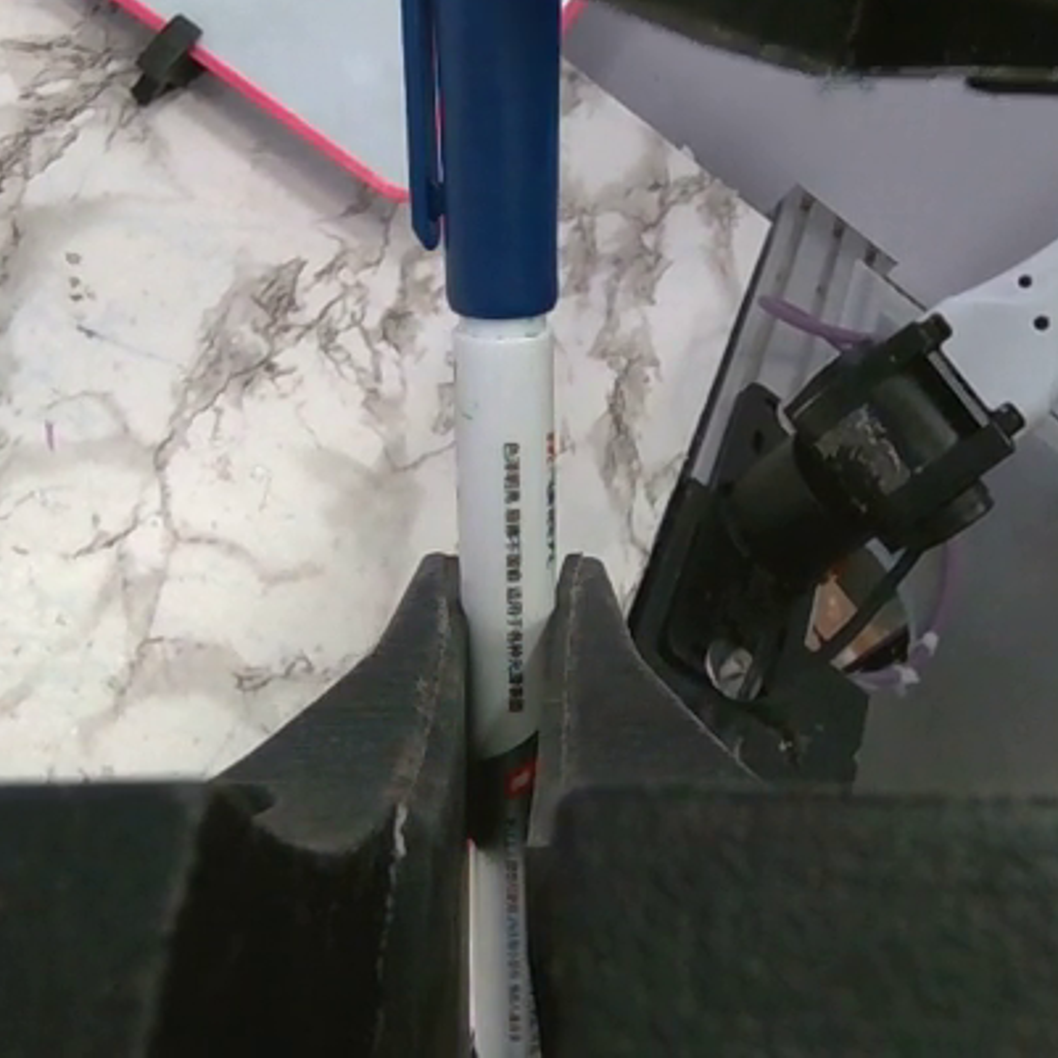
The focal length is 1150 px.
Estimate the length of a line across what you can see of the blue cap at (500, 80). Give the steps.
Physical span ~ 1.5 cm
Endpoints: (407, 80), (558, 80)
Span in the image = 558 - 407 = 151 px
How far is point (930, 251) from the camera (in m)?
0.788
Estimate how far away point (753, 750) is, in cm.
49.6
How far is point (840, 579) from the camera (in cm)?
58.4
